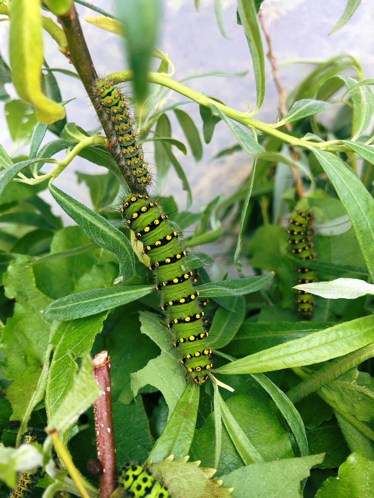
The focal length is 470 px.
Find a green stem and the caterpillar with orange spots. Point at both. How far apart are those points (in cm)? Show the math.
Green stem: pixel (224, 108), depth ≈ 13.7 cm
Caterpillar with orange spots: pixel (122, 134), depth ≈ 13.4 cm
Offset across the image ≈ 3.1 cm
Depth offset = 13.7 - 13.4 = 0.3 cm
Distance = √(offset across the image² + depth offset²) = √(3.1² + 0.3²) = 3.1 cm
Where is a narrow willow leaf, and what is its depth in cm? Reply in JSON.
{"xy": [243, 219], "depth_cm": 13.3}
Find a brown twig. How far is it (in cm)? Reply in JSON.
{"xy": [280, 100], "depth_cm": 21.2}
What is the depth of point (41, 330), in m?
0.149
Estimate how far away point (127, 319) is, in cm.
15.6
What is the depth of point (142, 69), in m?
0.078
